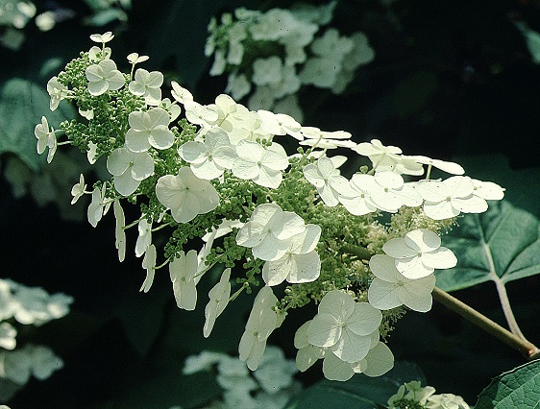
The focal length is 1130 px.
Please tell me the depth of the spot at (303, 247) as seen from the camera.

It's about 18.8 inches away.

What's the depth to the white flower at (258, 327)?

20.2 inches.

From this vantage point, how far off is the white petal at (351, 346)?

Its depth is about 19.1 inches.

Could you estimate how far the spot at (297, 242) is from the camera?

The spot at (297, 242) sits about 18.9 inches away.

